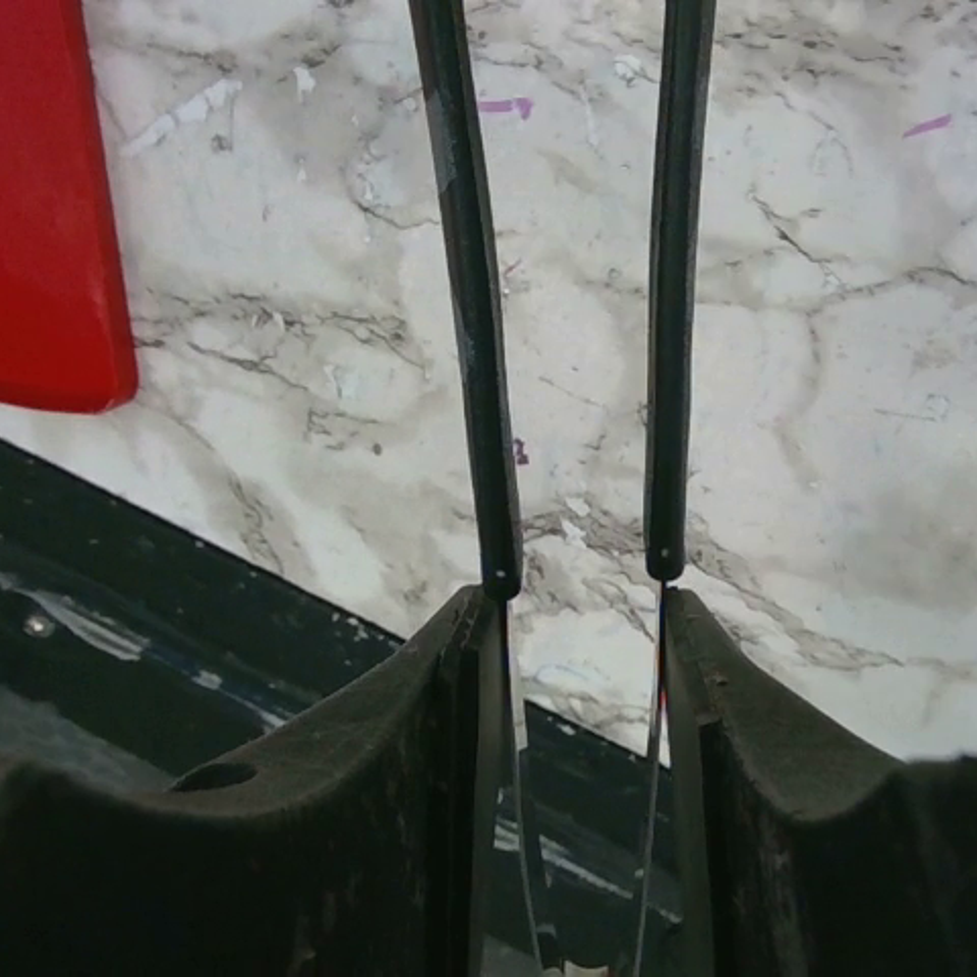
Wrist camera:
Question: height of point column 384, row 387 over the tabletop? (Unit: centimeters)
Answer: 0.0 centimetres

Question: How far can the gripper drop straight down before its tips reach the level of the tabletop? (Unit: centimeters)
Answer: 13.8 centimetres

